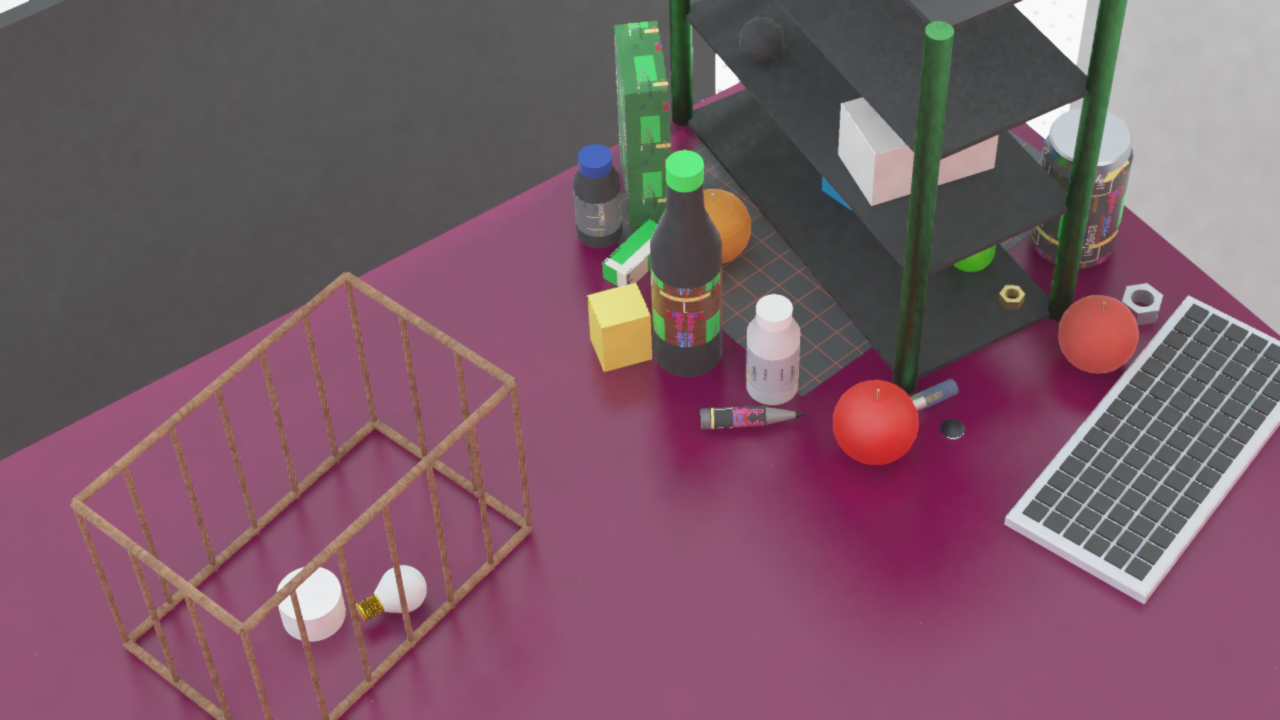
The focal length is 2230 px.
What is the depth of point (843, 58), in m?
1.797
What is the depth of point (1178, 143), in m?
2.462
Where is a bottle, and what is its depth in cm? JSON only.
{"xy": [773, 352], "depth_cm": 186.4}
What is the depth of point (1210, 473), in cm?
183.7
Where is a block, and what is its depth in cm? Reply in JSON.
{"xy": [620, 327], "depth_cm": 190.9}
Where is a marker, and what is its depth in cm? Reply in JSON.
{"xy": [743, 416], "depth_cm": 189.1}
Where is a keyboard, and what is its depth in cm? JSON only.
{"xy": [1158, 451], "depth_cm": 185.3}
